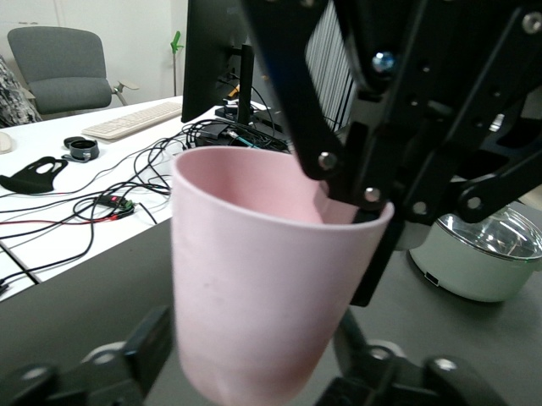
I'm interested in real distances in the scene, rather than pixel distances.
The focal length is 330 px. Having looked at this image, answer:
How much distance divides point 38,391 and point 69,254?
0.637m

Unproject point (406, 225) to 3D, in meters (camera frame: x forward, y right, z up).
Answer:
(0.125, 0.051, -0.007)

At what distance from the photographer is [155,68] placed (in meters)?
2.450

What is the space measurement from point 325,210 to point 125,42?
8.443 feet

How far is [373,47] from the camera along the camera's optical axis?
3.84 inches

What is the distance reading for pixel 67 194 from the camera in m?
0.788

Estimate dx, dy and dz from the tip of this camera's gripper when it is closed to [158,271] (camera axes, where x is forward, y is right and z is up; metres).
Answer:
(0.462, -0.210, -0.061)

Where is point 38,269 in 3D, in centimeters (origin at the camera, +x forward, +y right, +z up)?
(59.3, -42.9, -11.5)

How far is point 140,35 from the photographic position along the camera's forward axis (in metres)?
2.261

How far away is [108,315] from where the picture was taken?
0.534 metres

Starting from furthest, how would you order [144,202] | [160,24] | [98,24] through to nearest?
[160,24], [98,24], [144,202]

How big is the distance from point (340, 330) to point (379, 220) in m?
0.057

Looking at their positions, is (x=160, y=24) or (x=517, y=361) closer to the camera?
(x=517, y=361)

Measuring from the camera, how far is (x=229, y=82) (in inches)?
42.71

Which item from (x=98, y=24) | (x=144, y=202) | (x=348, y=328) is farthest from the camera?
(x=98, y=24)

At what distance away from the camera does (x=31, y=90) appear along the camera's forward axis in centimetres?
166.7

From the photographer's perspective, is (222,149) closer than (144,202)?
Yes

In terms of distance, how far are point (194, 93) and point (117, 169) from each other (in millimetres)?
303

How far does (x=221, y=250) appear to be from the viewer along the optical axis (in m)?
0.095

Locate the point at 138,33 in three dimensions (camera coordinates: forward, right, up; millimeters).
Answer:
(2253, -938, 1201)

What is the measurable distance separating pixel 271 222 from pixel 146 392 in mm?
94

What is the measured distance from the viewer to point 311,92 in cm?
9.8

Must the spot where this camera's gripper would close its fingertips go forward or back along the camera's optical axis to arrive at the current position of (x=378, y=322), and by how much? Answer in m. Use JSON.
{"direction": "forward", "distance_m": 0.438}

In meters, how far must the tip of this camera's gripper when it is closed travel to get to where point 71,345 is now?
0.456

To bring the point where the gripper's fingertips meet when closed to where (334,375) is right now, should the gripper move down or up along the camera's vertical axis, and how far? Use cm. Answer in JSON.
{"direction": "down", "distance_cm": 20.0}

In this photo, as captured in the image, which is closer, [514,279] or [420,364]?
[420,364]

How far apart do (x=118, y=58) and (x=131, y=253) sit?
6.754 feet
